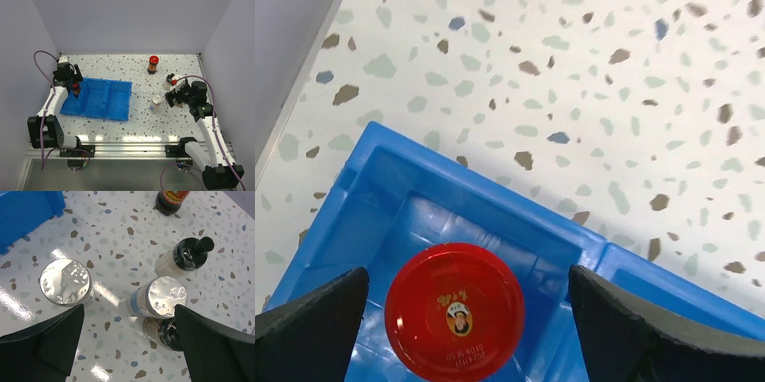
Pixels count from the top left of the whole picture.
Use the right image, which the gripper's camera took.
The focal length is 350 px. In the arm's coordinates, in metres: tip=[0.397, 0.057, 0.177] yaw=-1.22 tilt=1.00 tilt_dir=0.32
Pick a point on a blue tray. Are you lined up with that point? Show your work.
Blue tray: pixel (482, 188)
Going straight down, the gripper lands at: (468, 272)
Offset right in the image ≈ 0.008 m
Offset up in the image ≈ 0.047 m
Image right, in the arm's axes = (cos(yaw), sin(yaw)) = (cos(-1.22), sin(-1.22)) = (0.344, -0.939)
Image up, in the arm's axes = (-sin(yaw), cos(yaw)) = (0.939, 0.344)
Move = offset right * image right + offset up * image up = 0.008 * (0.344, -0.939) + 0.047 * (0.939, 0.344) = (0.047, 0.009) m
Target = tip + move = (0.397, 0.057) + (0.047, 0.009) = (0.444, 0.066) m
Length of the move = sqrt(0.047^2 + 0.009^2) = 0.048 m
Lined up (within 0.02 m)? 0.048 >= 0.02, so no
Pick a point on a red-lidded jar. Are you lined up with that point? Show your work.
Red-lidded jar: pixel (455, 314)
Going straight down, the gripper lands at: (468, 272)
Offset right in the image ≈ -0.006 m
Offset up in the image ≈ -0.019 m
Image right, in the arm's axes = (cos(yaw), sin(yaw)) = (cos(-1.22), sin(-1.22)) = (0.344, -0.939)
Image up, in the arm's axes = (-sin(yaw), cos(yaw)) = (0.939, 0.344)
Move = offset right * image right + offset up * image up = -0.006 * (0.344, -0.939) + (-0.019) * (0.939, 0.344) = (-0.020, -0.001) m
Target = tip + move = (0.397, 0.057) + (-0.020, -0.001) = (0.377, 0.056) m
Length of the move = sqrt((-0.020)^2 + (-0.001)^2) = 0.02002 m
Lined up (within 0.02 m)? 0.02002 >= 0.02, so no
